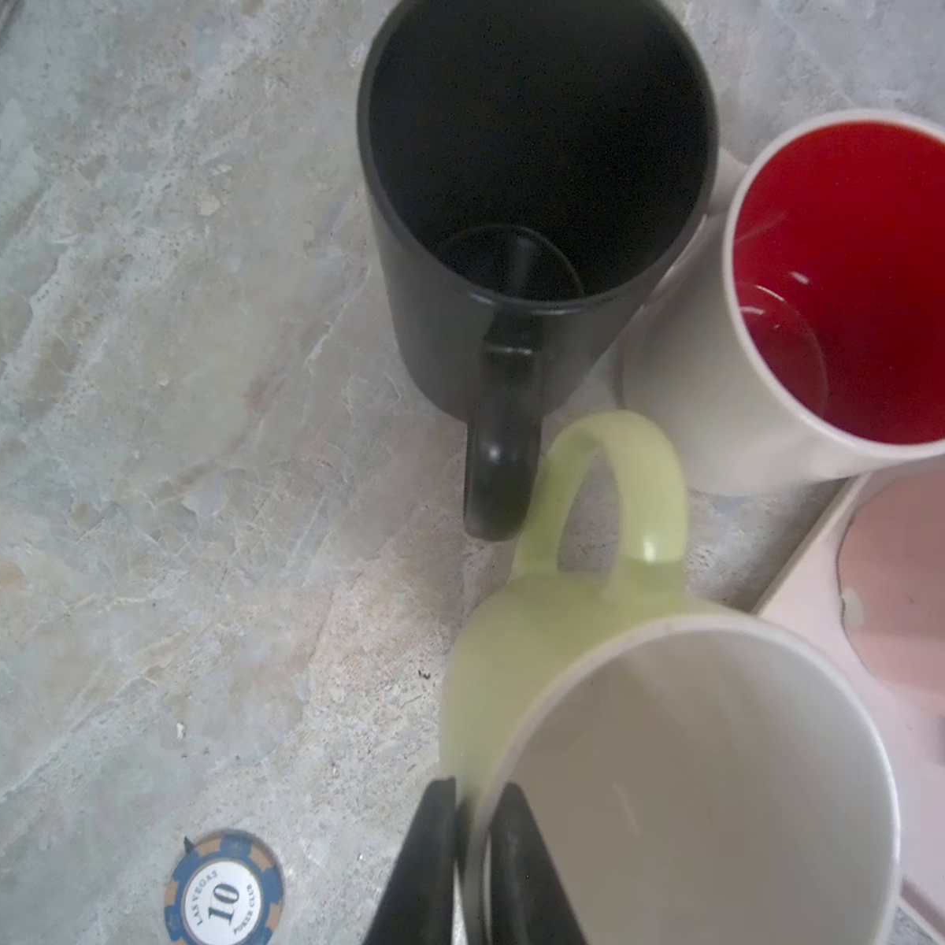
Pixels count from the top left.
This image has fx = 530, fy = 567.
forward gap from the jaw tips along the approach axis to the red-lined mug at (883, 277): 11.3 centimeters
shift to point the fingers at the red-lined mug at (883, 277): right: 13.2 centimeters, up: 7.3 centimeters
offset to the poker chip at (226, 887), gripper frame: left: 8.3 centimeters, down: 10.8 centimeters, forward: 4.9 centimeters
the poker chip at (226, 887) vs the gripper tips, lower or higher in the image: lower
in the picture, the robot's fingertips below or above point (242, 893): above
